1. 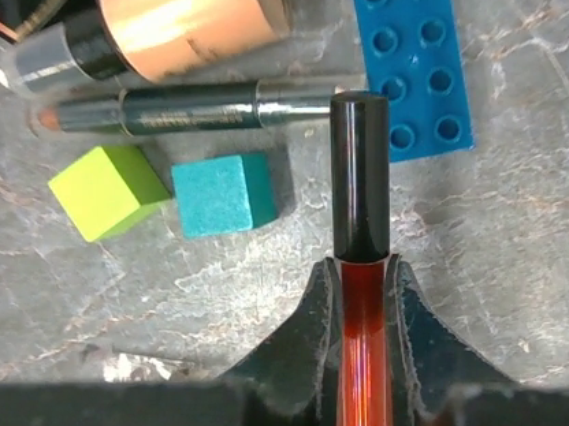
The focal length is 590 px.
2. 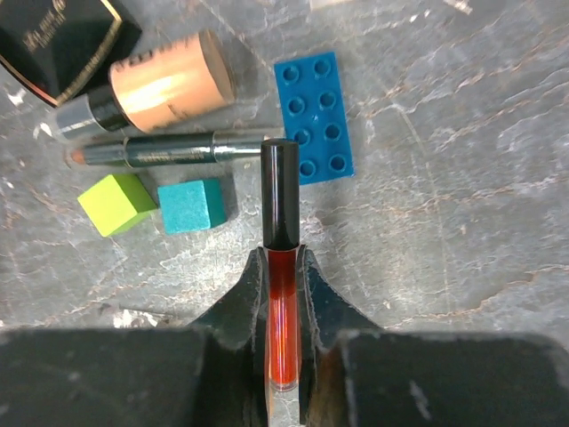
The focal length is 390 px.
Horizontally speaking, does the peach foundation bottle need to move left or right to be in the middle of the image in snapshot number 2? Right
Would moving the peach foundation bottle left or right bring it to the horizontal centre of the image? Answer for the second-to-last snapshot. Right
